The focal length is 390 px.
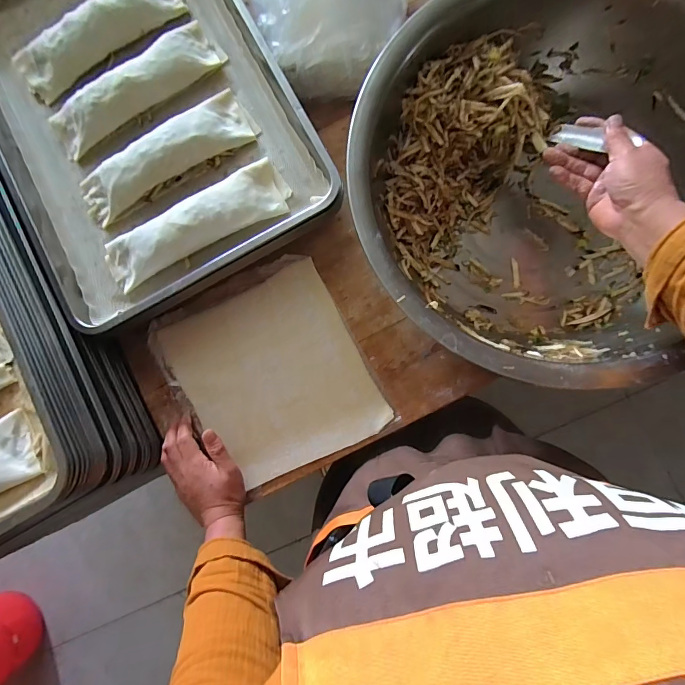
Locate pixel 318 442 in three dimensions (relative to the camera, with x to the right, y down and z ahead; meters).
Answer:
(-0.034, 0.139, 0.548)

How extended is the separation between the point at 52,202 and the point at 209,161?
0.754 ft

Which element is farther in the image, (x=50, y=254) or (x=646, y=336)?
(x=50, y=254)

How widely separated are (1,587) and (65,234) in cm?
167.2

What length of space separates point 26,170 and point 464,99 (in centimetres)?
60.1

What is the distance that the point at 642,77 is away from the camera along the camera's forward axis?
1.646 ft

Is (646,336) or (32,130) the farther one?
(32,130)

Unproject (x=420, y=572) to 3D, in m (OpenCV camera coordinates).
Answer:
(0.044, 0.131, 0.223)

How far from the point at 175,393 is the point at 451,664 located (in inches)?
19.43

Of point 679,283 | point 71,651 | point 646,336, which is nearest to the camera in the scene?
point 679,283

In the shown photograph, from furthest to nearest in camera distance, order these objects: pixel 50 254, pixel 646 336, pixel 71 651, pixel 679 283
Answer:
pixel 71 651 → pixel 50 254 → pixel 646 336 → pixel 679 283

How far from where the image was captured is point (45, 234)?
0.538 meters

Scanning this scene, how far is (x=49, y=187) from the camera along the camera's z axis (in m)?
0.561

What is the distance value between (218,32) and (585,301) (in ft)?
2.125

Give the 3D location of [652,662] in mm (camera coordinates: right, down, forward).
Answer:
(124, 128, 157)

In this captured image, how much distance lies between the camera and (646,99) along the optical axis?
51.2cm

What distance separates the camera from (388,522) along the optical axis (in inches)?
10.56

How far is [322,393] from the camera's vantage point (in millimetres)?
555

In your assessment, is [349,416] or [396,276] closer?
[396,276]

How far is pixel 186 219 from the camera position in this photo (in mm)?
504

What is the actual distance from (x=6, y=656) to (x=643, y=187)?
1925 millimetres

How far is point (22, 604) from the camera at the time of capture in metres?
1.287

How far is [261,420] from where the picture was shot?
0.567 m
